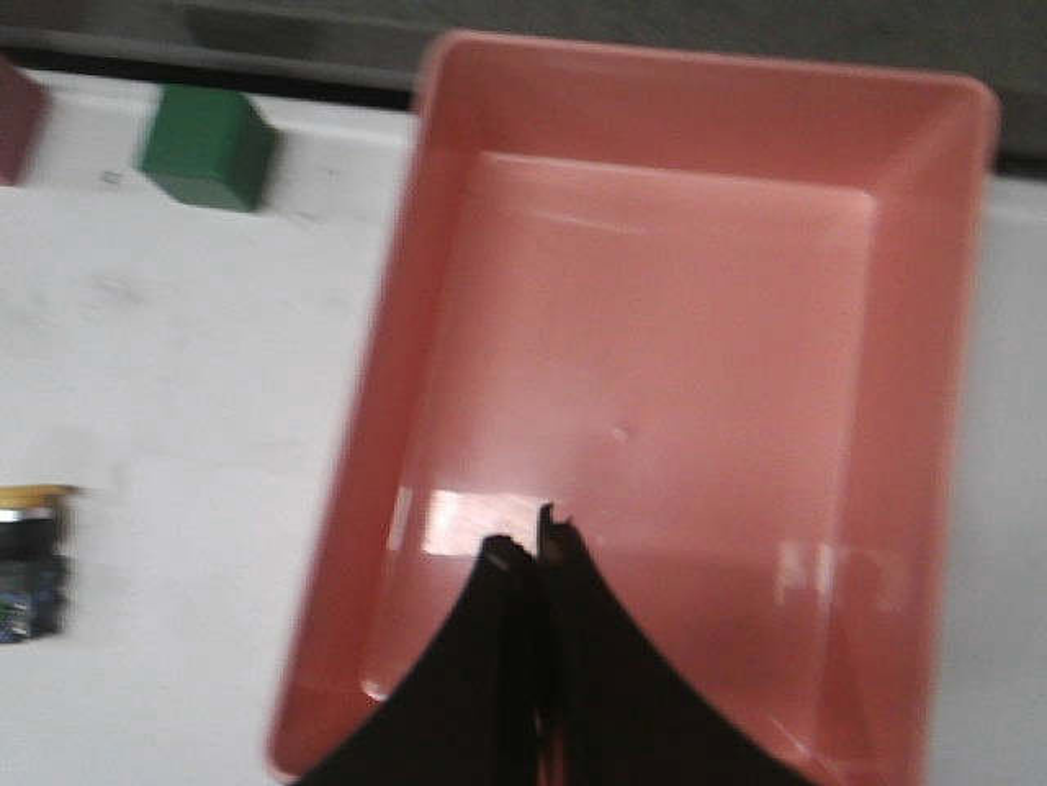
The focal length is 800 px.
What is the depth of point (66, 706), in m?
0.408
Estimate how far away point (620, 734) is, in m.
0.067
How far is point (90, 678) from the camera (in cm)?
41.0
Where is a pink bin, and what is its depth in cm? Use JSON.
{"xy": [674, 310], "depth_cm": 42.4}
